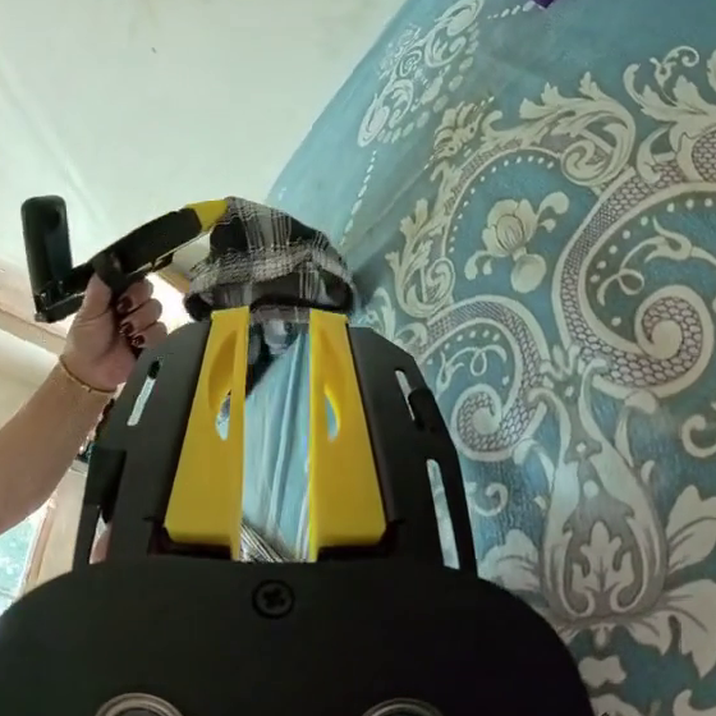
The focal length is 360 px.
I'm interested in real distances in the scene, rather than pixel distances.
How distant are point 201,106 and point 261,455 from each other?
0.81m

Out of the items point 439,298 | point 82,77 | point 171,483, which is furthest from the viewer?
point 82,77

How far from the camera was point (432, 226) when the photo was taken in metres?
0.23

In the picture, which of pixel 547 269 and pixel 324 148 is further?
pixel 324 148

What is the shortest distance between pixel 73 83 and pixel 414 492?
110.7 centimetres

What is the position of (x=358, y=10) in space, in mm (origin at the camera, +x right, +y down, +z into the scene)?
(46, -670, 503)

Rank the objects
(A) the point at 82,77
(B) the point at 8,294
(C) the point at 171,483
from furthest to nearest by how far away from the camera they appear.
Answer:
(B) the point at 8,294 > (A) the point at 82,77 > (C) the point at 171,483

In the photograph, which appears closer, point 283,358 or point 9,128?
point 283,358

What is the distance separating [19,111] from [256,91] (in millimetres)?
736

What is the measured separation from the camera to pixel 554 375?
132mm

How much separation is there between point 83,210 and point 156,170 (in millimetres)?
364

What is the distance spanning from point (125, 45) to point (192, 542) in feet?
3.22

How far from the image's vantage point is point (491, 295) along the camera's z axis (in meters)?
0.17

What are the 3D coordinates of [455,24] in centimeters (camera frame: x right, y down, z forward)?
(13.7, -36.5, 29.6)

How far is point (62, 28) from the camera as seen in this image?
15.76 inches

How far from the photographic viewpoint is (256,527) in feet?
0.95

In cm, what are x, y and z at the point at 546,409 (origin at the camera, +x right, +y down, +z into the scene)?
(7.2, 2.0, 12.9)

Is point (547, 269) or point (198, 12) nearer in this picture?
point (547, 269)

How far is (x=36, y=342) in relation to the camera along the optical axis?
1.72 m

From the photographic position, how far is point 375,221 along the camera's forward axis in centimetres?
31.1

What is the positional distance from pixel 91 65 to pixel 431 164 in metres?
0.91

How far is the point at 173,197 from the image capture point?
891 millimetres

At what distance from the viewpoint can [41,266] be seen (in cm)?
20.8
